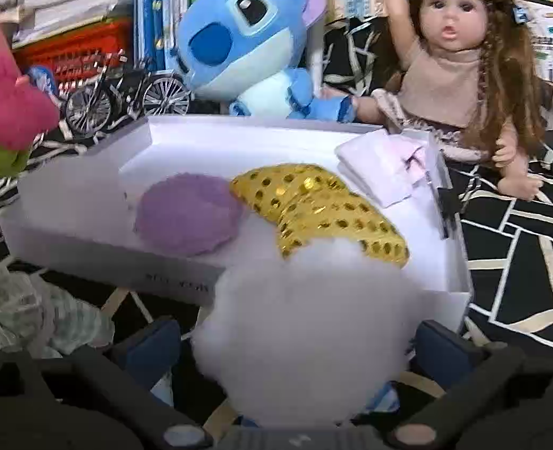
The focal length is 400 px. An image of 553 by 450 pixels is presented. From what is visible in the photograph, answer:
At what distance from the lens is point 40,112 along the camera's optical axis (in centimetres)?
17.6

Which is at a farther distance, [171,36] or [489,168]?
[171,36]

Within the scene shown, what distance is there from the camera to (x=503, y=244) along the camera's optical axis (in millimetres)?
248

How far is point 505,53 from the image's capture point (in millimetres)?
293

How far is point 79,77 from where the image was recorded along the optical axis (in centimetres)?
50.0

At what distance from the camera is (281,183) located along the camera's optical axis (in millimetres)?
232

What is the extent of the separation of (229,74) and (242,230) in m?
0.190

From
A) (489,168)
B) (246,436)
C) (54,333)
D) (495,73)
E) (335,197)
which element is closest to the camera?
(246,436)

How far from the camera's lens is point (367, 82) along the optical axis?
0.445m

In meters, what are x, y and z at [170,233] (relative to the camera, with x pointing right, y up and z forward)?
(-0.062, -0.005, 0.226)

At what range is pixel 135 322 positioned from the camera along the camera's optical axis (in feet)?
0.660

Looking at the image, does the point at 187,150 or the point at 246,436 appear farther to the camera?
the point at 187,150

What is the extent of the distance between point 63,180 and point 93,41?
35.2 cm

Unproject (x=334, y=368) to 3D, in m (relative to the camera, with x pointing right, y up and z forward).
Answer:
(0.017, -0.044, 0.114)

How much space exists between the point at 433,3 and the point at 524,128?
14.1cm

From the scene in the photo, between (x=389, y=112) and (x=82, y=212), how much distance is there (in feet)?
1.031

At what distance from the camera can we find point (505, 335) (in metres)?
0.180
